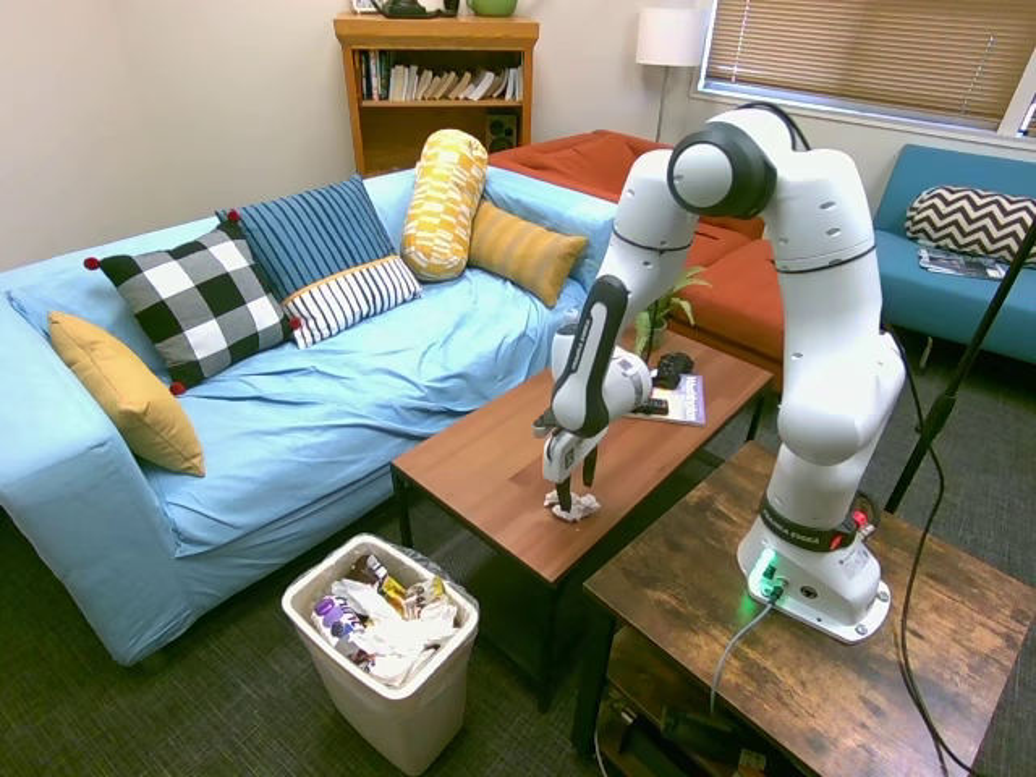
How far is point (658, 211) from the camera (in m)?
0.828
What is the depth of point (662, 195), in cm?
81.9
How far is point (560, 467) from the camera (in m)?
1.088
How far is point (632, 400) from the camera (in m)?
0.997
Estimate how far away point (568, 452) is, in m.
1.111
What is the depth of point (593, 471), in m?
1.237
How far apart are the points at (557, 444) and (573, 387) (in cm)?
16.2
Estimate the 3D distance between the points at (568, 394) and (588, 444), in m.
0.237
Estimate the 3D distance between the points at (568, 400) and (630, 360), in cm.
13.5
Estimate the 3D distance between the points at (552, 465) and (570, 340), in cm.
21.4
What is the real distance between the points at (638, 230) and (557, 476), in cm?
44.1
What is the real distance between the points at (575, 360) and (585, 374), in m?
0.026
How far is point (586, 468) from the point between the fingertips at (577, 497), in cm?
5.8
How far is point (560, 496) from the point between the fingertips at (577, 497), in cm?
6.6
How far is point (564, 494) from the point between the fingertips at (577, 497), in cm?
7.1
